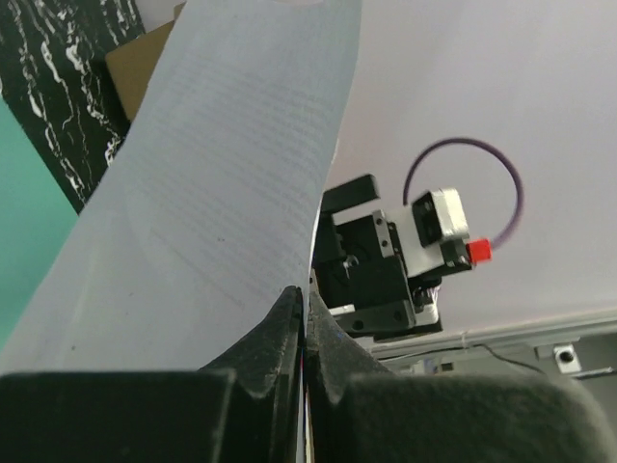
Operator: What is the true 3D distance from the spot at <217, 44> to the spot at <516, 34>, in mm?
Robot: 698mm
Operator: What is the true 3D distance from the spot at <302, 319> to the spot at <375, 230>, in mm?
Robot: 259mm
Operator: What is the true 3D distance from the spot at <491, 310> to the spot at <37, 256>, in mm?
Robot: 824mm
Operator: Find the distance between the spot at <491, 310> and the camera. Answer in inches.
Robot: 34.8in
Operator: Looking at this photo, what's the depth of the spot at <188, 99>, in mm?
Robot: 198mm
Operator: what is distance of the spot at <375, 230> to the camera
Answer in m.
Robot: 0.356m
